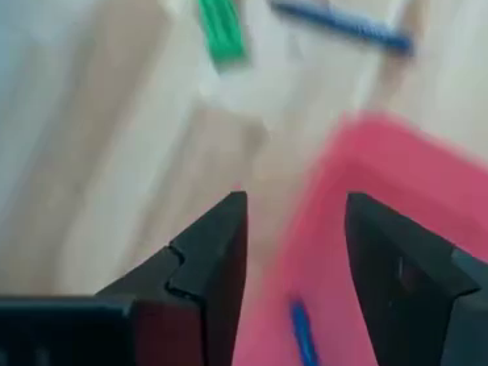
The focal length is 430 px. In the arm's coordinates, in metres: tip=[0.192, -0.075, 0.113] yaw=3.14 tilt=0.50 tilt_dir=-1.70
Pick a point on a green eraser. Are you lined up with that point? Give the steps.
Green eraser: pixel (219, 16)
Spot straight below the gripper: (268, 208)
Gap right in the picture: about -0.028 m
Gap up in the picture: about 0.107 m
Picture right, in the arm's axes = (cos(yaw), sin(yaw)) = (cos(3.14), sin(3.14)) = (-1.000, 0.002)
Picture up, in the arm's axes = (-sin(yaw), cos(yaw)) = (-0.002, -1.000)
Move = gap right * picture right + gap up * picture up = -0.028 * (-1.000, 0.002) + 0.107 * (-0.002, -1.000) = (0.028, -0.107) m
Goal = tip + move = (0.192, -0.075) + (0.028, -0.107) = (0.220, -0.182) m
Distance to move = sqrt(0.028^2 + (-0.107)^2) = 0.111 m
Lined up (within 0.02 m)? 0.111 >= 0.02, so no
